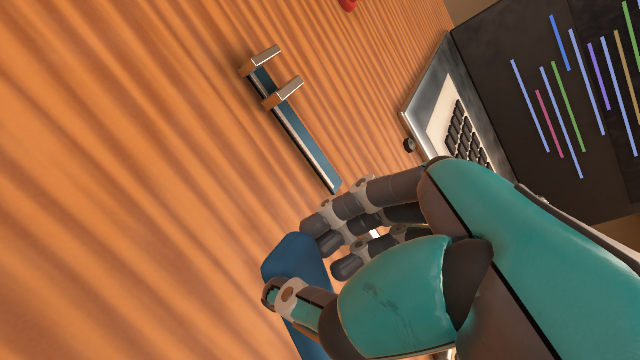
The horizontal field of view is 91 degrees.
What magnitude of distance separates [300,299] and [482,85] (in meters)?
1.120

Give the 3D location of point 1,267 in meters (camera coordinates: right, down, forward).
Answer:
(-0.174, 0.048, 0.172)

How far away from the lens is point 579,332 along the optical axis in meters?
0.038

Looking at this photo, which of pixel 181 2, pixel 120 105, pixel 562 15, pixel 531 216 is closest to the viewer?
pixel 531 216

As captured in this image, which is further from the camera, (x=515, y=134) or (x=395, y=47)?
(x=515, y=134)

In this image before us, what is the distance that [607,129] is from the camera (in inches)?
39.20

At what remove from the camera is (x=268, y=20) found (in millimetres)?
386

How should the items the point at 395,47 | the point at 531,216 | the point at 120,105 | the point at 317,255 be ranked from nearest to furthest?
the point at 531,216 → the point at 317,255 → the point at 120,105 → the point at 395,47

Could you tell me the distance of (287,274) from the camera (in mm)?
105

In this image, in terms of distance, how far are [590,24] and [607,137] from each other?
1.212ft

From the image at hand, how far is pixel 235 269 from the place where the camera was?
0.892ft

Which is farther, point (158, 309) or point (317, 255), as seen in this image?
point (158, 309)

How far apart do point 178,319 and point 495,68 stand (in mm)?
1090

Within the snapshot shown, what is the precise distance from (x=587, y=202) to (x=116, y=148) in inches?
56.61

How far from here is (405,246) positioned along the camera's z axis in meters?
0.061

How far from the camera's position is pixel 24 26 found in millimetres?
206

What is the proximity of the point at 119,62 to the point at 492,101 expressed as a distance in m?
1.080

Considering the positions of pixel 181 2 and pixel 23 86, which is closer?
pixel 23 86

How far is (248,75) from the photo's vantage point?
333 millimetres

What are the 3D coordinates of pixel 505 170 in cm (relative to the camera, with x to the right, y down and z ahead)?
(62.6, -3.2, 105.9)

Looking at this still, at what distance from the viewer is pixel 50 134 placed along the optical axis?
0.202 meters

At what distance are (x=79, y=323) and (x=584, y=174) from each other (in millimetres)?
1391

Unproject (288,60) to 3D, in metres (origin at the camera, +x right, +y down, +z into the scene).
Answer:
(-0.040, -0.151, 0.395)
